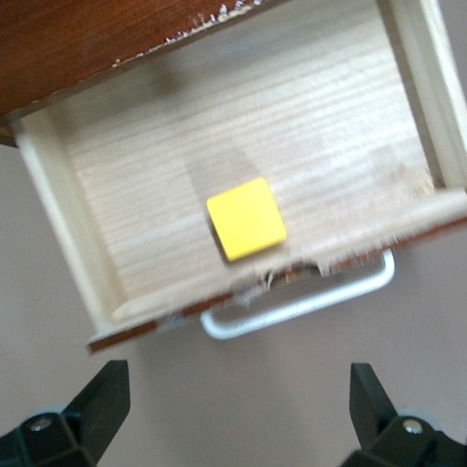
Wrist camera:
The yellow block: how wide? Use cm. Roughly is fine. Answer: I'd put it at 5 centimetres.
